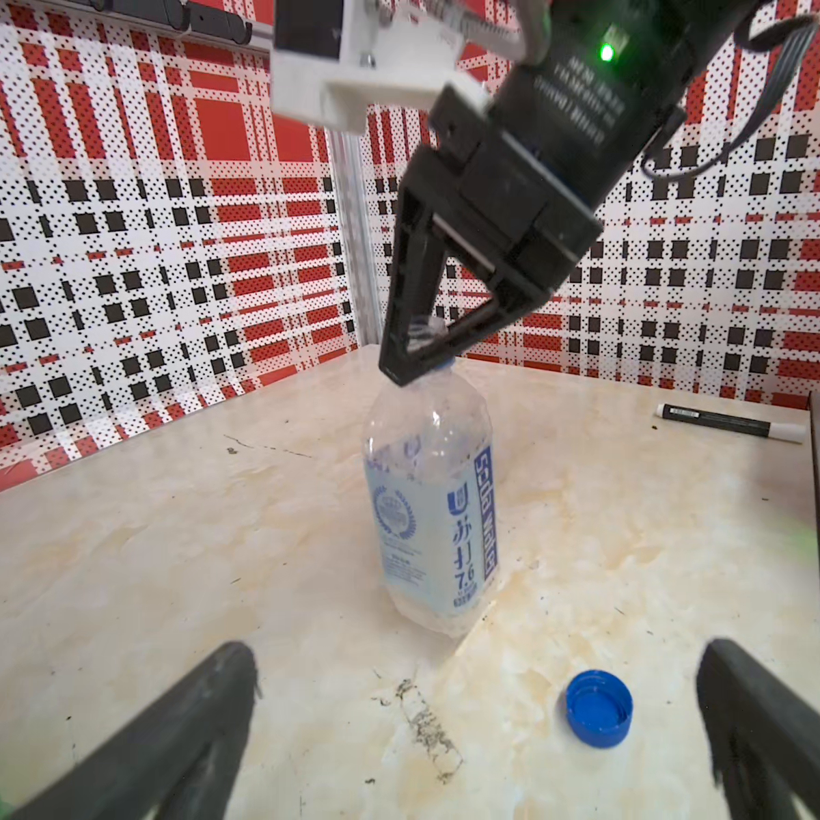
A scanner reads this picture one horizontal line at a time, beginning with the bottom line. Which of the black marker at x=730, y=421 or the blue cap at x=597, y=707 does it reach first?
the blue cap
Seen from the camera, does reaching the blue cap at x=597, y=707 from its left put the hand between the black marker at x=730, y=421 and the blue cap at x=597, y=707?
no
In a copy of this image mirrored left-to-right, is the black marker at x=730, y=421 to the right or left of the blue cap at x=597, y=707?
left
